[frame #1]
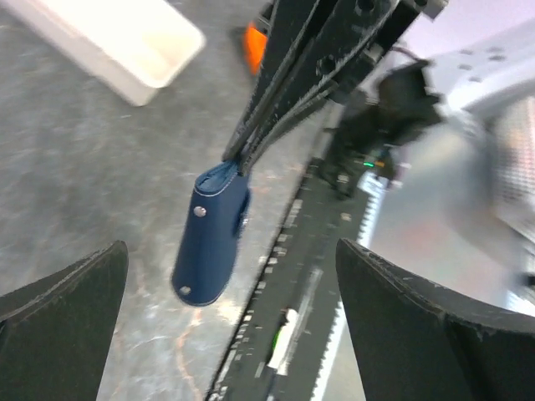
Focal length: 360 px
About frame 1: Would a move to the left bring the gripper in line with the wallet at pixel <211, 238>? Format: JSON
{"result": true}
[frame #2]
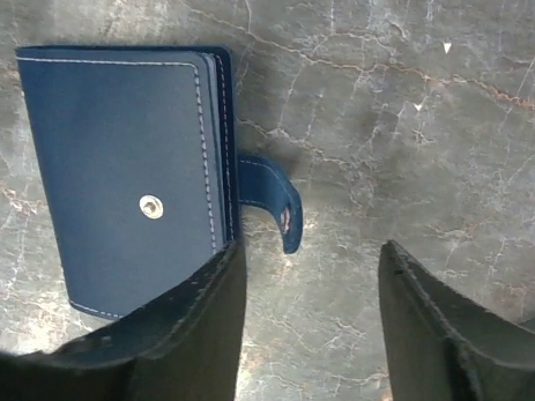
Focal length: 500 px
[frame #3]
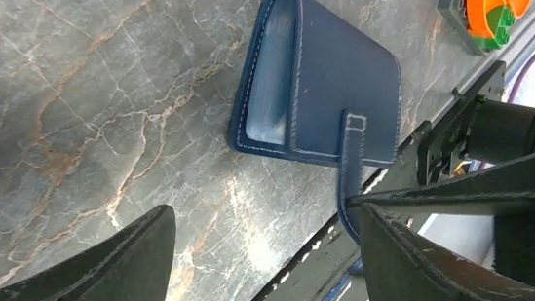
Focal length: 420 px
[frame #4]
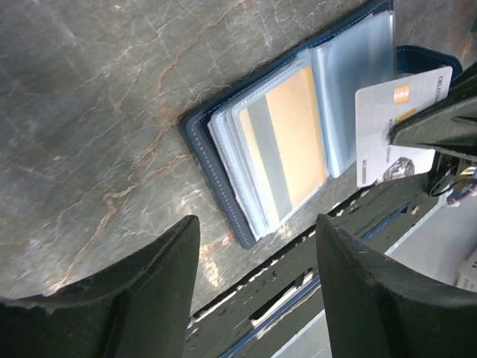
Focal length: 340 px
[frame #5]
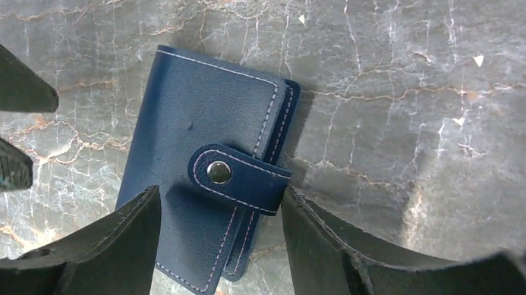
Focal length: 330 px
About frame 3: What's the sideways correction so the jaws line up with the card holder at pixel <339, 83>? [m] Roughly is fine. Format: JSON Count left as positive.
{"left_m": -0.04}
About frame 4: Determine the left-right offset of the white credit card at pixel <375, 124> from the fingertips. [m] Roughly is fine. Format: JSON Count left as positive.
{"left_m": -0.07}
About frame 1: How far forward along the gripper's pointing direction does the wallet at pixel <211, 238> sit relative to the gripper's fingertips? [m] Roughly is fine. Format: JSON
{"result_m": 0.04}
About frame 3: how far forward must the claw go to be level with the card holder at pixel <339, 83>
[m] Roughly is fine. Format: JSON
{"result_m": 0.08}
